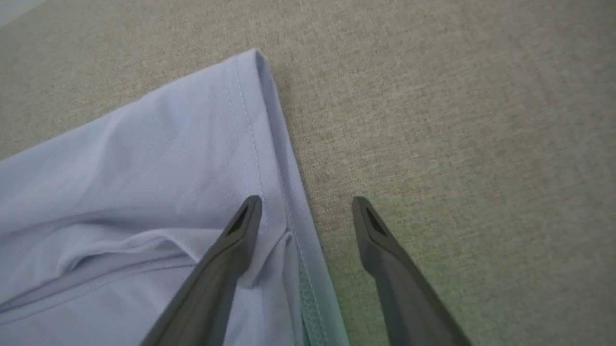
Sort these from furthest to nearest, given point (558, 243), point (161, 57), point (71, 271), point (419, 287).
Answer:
point (161, 57) → point (71, 271) → point (558, 243) → point (419, 287)

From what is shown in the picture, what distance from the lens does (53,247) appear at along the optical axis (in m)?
0.119

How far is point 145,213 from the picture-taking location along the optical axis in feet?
0.384

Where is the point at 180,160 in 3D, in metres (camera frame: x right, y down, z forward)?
(-0.064, -0.006, 0.119)

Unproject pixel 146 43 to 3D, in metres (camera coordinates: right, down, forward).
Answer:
(-0.112, -0.090, 0.162)

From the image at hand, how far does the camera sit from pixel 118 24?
6.97 inches

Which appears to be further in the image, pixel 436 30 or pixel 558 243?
pixel 436 30

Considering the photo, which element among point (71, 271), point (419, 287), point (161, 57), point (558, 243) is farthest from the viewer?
point (161, 57)

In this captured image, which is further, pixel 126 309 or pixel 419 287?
pixel 126 309

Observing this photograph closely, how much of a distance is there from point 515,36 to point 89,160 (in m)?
0.234

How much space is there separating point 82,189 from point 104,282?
4.9 centimetres

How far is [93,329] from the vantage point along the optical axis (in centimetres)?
11.4

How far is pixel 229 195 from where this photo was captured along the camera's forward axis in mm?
114

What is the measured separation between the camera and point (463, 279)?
0.099 meters

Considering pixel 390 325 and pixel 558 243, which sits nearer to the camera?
pixel 390 325

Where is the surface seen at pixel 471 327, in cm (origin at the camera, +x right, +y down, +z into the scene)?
(6.9, 6.6, 9.6)

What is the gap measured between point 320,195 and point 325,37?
0.298 feet

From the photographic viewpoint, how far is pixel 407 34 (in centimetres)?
12.7

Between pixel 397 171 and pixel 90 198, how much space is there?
152 mm

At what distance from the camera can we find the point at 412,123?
0.114 meters

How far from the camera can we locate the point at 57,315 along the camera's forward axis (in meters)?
0.117

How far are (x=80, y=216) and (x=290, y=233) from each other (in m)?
0.111

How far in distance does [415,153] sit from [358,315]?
0.256ft
